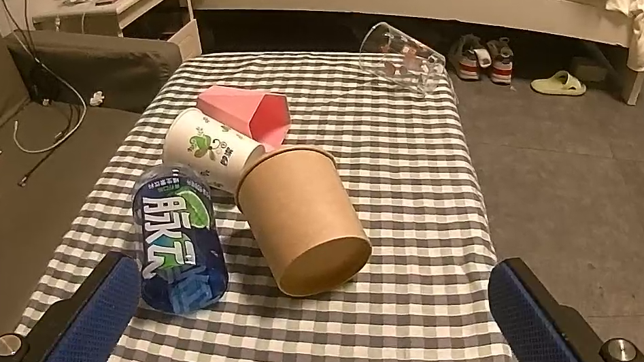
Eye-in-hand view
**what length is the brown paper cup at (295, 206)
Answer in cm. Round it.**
12 cm

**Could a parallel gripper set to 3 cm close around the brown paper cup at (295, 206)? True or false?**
false

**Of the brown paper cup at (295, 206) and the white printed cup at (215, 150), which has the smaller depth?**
the brown paper cup

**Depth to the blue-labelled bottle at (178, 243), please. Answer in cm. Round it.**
27 cm

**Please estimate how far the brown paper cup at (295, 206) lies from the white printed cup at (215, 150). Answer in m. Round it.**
0.12 m

